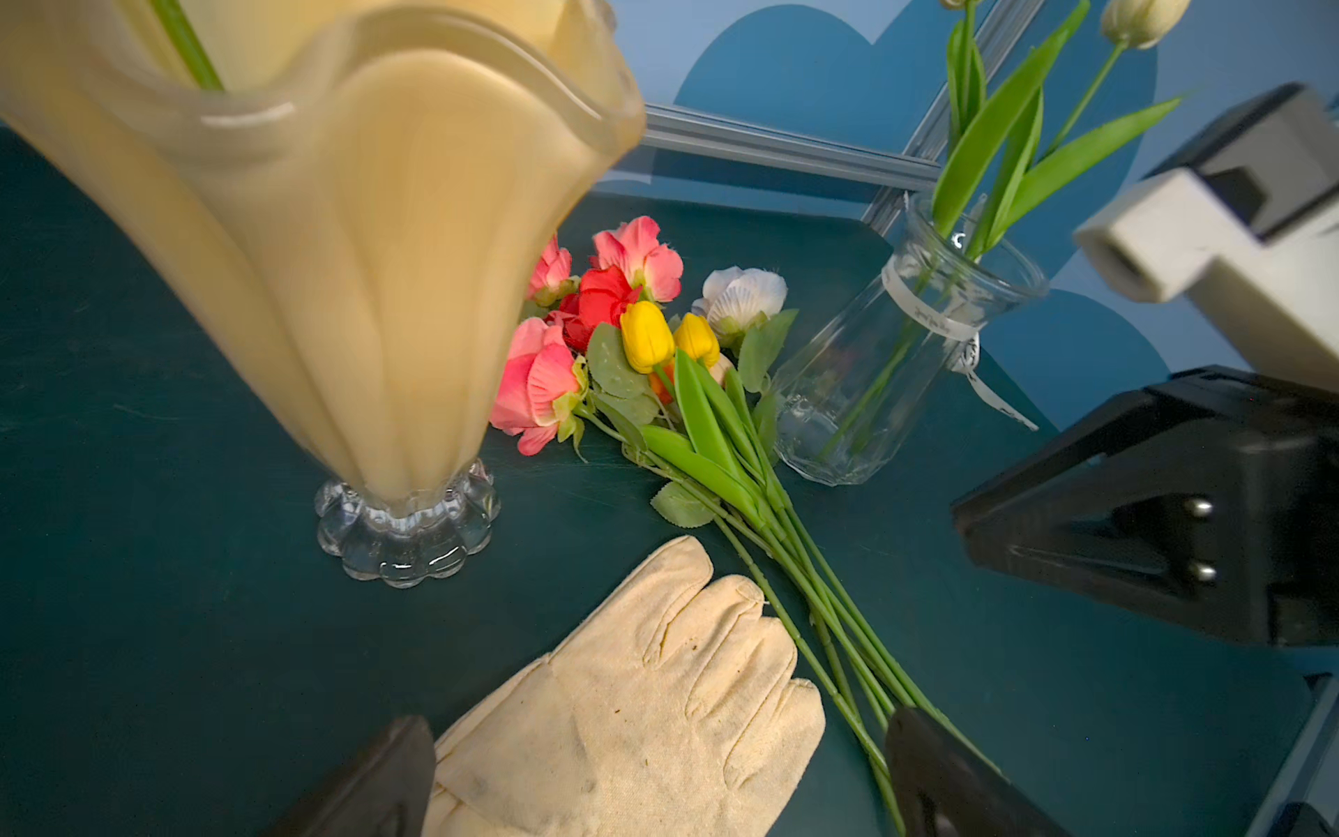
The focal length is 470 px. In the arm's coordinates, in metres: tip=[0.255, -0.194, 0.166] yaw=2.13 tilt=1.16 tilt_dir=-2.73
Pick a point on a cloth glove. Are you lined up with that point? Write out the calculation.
Cloth glove: pixel (657, 730)
Spot straight below the gripper: (555, 782)
Gap right in the picture: about 0.049 m
Gap up in the picture: about 0.022 m
Picture right, in the arm's axes = (cos(yaw), sin(yaw)) = (cos(2.13), sin(2.13)) = (-0.531, 0.848)
Picture up, in the arm's axes = (-sin(yaw), cos(yaw)) = (-0.848, -0.531)
Move = gap right * picture right + gap up * picture up = 0.049 * (-0.531, 0.848) + 0.022 * (-0.848, -0.531) = (-0.045, 0.030) m
New position = tip + move = (0.255, -0.194) + (-0.045, 0.030) = (0.210, -0.164) m
Distance to move = sqrt((-0.045)^2 + 0.030^2) = 0.054 m
Lined up (within 0.02 m)? 0.054 >= 0.02, so no
